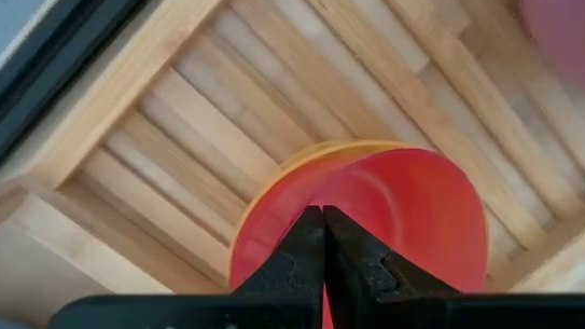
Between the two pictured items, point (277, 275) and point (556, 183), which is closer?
point (277, 275)

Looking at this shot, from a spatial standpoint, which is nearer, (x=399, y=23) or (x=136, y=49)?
(x=136, y=49)

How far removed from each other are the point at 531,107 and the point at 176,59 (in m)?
0.183

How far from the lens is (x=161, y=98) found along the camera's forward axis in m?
0.161

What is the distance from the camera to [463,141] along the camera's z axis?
0.186 meters

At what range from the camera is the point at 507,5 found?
16.8 centimetres

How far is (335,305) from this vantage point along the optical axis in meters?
0.086

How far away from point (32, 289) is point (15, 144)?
0.086 metres

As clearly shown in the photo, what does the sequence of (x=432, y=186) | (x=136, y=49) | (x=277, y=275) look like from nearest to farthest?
(x=277, y=275) < (x=136, y=49) < (x=432, y=186)

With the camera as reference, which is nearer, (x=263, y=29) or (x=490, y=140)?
(x=263, y=29)

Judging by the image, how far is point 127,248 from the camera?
16.9 centimetres

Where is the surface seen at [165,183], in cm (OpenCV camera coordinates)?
(-6.4, 1.0, 17.6)

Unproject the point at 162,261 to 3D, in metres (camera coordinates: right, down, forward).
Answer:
(-0.067, 0.050, 0.178)

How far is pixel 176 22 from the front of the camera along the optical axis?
0.468ft

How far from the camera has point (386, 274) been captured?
0.065 meters

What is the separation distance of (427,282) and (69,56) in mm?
158

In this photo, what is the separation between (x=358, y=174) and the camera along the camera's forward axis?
0.564ft

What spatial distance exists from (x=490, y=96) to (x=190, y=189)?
0.163 m

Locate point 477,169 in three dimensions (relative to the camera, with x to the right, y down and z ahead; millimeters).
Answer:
(102, 3, 192)

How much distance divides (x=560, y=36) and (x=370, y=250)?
12.7 cm

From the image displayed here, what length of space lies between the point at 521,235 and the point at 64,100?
0.256 metres

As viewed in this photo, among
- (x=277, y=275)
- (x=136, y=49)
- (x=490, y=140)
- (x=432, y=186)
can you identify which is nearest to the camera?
(x=277, y=275)

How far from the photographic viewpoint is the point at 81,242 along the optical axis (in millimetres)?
161
